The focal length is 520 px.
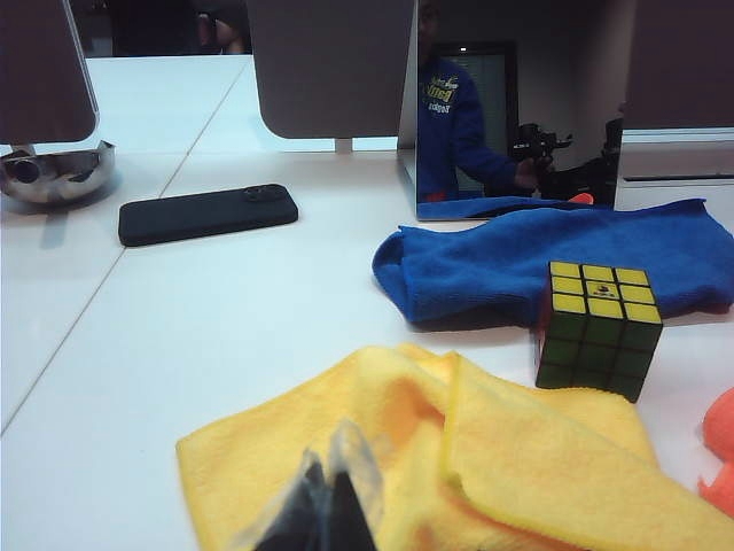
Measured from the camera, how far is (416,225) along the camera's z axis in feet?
1.641

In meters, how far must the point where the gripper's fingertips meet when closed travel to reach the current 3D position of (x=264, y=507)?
0.166

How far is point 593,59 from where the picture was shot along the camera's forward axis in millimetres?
479

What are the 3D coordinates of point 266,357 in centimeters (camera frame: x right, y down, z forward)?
(-7.1, 5.2, 33.6)

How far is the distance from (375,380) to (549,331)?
4.00 inches

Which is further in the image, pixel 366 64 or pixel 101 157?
pixel 366 64

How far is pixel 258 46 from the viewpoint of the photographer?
0.594 meters

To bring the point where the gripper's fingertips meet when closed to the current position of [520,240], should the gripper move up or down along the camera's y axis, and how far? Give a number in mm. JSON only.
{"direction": "up", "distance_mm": 68}

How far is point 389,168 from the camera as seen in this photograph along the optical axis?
0.631 meters

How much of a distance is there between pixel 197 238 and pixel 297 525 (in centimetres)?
42.9

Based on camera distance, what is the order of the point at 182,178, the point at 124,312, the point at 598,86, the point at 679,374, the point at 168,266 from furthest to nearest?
the point at 182,178 → the point at 598,86 → the point at 168,266 → the point at 124,312 → the point at 679,374

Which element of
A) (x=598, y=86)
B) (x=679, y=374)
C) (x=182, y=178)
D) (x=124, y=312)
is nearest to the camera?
(x=679, y=374)

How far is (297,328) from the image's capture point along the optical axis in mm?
362

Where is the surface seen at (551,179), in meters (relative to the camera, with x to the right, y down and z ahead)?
(0.174, -0.097, 0.522)

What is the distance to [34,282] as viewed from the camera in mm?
410

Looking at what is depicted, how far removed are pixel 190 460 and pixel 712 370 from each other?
0.310 m

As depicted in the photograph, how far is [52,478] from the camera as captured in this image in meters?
0.259

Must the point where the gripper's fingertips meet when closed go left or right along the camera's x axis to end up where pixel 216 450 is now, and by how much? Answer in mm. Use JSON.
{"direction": "left", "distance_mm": 71}

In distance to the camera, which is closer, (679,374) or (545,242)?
(679,374)

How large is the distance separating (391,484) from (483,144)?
35.8 centimetres

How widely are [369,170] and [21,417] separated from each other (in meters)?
0.434

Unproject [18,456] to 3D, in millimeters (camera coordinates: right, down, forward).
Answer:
(-186, 93, 270)

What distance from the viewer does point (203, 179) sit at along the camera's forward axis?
596 mm

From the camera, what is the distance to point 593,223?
1.558 ft

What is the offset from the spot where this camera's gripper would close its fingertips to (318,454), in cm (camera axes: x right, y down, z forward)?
(-2.0, 5.2, 17.0)

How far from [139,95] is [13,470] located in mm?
807

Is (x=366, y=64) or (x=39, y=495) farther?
(x=366, y=64)
